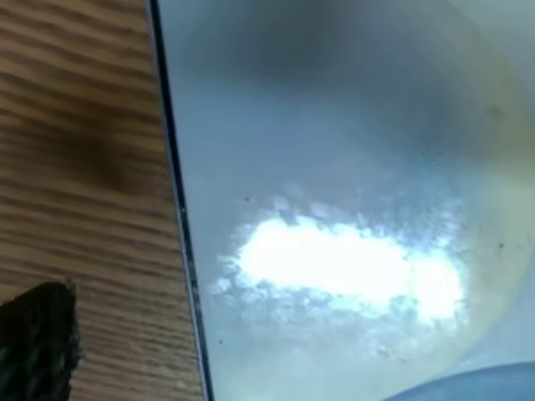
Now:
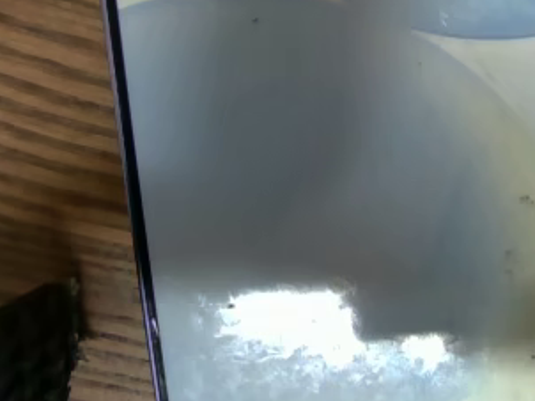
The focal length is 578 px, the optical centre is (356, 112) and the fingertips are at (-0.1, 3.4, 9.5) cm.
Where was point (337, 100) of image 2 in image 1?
[334, 26]
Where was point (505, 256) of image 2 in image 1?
[476, 161]
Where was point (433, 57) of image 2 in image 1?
out of view
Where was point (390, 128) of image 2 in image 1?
[378, 51]
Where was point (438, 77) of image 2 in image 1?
[419, 6]
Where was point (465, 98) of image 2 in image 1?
[441, 24]
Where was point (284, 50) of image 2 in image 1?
out of view
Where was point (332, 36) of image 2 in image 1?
out of view
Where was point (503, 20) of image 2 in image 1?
out of view
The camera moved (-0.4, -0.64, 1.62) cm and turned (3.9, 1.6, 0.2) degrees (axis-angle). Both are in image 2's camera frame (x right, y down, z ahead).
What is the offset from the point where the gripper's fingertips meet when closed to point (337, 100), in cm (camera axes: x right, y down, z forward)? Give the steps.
In image 1: (334, 26)
Lens distortion: small
With the camera's turn undone = (334, 26) rotated by (-3.9, -1.6, -0.2) degrees = (318, 66)
Parallax in y = 66 - 100 = -34 px
Pixels from centre = 66 - 112 = -46 px
Depth = (focal length * move down - pixels from centre * move ahead) / parallax = (578 * (-0.64) - (-46) * 1.62) / (-34) = (-369.92 - (-74.52)) / (-34) = -295.4 / (-34) = 8.7 cm
Right of the camera = (x - centre x) * depth / focal length = (337 - 356) * 8.7 / 578 = -0.3 cm
Down from the camera = (y - centre y) * depth / focal length = (100 - 112) * 8.7 / 578 = -0.2 cm
From the fingertips = (right, down, depth) - fingertips = (-0.3, -0.2, 8.7) - (-0.1, 3.4, 9.5) = (-0.2, -3.6, -0.8) cm
Between the fingers? no
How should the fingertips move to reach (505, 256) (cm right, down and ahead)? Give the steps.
In image 1: (476, 161)
Lens distortion: small
With the camera's turn undone = (476, 161) rotated by (-3.9, -1.6, -0.2) degrees = (460, 200)
Parallax in y = 200 - 256 = -56 px
Pixels from centre = 200 - 112 = 88 px
Depth = (focal length * move down - pixels from centre * move ahead) / parallax = (578 * (-0.64) - 88 * 1.62) / (-56) = (-369.92 - 142.56) / (-56) = -512.48 / (-56) = 9.2 cm
Right of the camera = (x - centre x) * depth / focal length = (505 - 356) * 9.2 / 578 = 2.4 cm
Down from the camera = (y - centre y) * depth / focal length = (256 - 112) * 9.2 / 578 = 2.3 cm
From the fingertips = (right, down, depth) - fingertips = (2.4, 2.3, 9.2) - (-0.1, 3.4, 9.5) = (2.5, -1.1, -0.3) cm
Between the fingers? maybe
